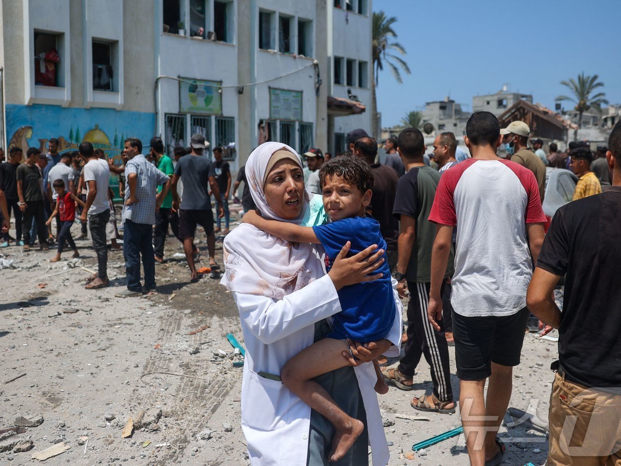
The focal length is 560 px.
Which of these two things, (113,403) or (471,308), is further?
(113,403)

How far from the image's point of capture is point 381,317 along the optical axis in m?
2.12

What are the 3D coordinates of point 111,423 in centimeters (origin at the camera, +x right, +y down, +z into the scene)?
(-151, 144, 418)

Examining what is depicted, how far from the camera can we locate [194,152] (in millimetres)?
8988

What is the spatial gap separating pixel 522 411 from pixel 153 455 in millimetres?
2770

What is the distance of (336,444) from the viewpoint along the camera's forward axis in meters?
2.15

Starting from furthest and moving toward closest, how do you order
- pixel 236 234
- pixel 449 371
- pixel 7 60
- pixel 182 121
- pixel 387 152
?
pixel 182 121
pixel 7 60
pixel 387 152
pixel 449 371
pixel 236 234

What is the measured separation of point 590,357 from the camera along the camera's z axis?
2218 millimetres

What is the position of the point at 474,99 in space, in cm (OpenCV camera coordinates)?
(1927, -1563, 6571)

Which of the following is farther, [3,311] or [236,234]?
[3,311]

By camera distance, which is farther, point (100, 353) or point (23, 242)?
point (23, 242)

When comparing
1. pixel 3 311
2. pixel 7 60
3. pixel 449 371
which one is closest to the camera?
pixel 449 371

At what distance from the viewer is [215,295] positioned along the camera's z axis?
26.2 ft

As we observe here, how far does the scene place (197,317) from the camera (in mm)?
6926

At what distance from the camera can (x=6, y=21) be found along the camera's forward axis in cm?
1513

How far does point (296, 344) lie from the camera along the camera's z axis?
213cm

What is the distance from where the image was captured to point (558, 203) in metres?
6.99

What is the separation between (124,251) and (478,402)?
18.9 feet

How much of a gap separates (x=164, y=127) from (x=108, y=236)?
689 centimetres

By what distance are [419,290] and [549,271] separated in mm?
2056

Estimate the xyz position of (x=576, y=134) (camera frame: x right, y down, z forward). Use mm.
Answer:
(19998, -7428, 42249)

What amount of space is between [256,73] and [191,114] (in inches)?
137

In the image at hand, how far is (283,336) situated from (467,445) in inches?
67.5
